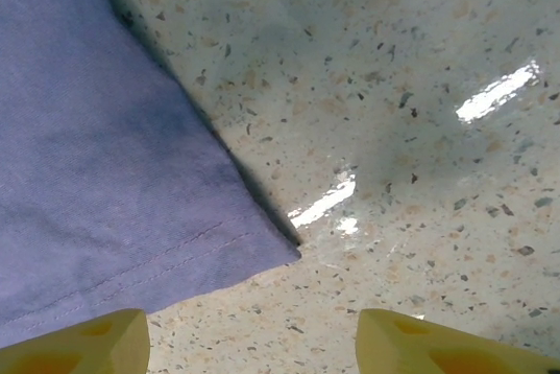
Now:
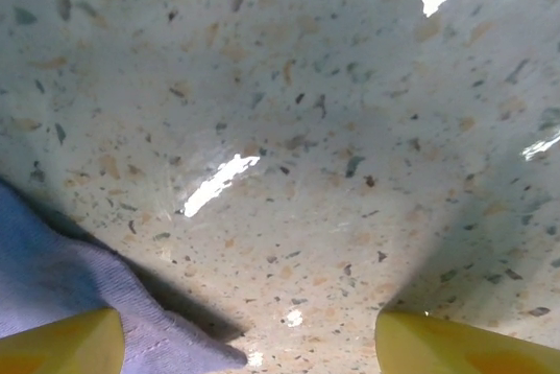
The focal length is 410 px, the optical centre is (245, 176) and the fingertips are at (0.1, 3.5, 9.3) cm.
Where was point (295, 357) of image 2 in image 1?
[333, 275]
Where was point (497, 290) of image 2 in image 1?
[495, 224]
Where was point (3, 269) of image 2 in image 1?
[151, 148]
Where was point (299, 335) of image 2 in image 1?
[341, 250]
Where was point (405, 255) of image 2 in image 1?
[430, 179]
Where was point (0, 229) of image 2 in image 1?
[164, 115]
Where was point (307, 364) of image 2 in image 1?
[341, 284]
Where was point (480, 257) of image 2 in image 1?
[483, 189]
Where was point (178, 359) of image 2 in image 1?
[246, 256]
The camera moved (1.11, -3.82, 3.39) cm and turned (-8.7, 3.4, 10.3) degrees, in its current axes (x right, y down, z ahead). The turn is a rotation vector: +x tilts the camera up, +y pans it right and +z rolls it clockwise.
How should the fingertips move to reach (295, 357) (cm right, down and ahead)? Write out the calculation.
Match in image 1: (333, 275)
Lens distortion: small
Without the rotation = (333, 275) rotated by (8.7, -3.4, -10.3) degrees = (317, 196)
Shift in y = 196 - 357 = -161 px
Pixels from centre = 196 - 176 = 20 px
Depth = (focal length * move down - pixels from centre * move ahead) / shift = (410 * (-3.82) - 20 * 3.39) / (-161) = (-1566.2 - 67.8) / (-161) = -1634 / (-161) = 10.1 cm
Right of the camera = (x - centre x) * depth / focal length = (295 - 245) * 10.1 / 410 = 1.2 cm
Down from the camera = (y - centre y) * depth / focal length = (357 - 176) * 10.1 / 410 = 4.5 cm
From the fingertips = (right, down, depth) - fingertips = (1.2, 4.5, 10.1) - (0.1, 3.5, 9.3) = (1.1, 1.0, 0.8) cm
Between the fingers? maybe
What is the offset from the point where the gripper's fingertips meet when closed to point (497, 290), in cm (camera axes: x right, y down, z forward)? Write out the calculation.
Match in image 1: (495, 224)
Lens distortion: small
Without the rotation = (495, 224) rotated by (8.7, -3.4, -10.3) degrees = (462, 119)
Shift in y = 119 - 290 = -171 px
Pixels from centre = 119 - 176 = -57 px
Depth = (focal length * move down - pixels from centre * move ahead) / shift = (410 * (-3.82) - (-57) * 3.39) / (-171) = (-1566.2 - (-193.23)) / (-171) = -1372.97 / (-171) = 8.0 cm
Right of the camera = (x - centre x) * depth / focal length = (497 - 245) * 8.0 / 410 = 4.9 cm
Down from the camera = (y - centre y) * depth / focal length = (290 - 176) * 8.0 / 410 = 2.2 cm
From the fingertips = (right, down, depth) - fingertips = (4.9, 2.2, 8.0) - (0.1, 3.5, 9.3) = (4.8, -1.3, -1.3) cm
Between the fingers? maybe
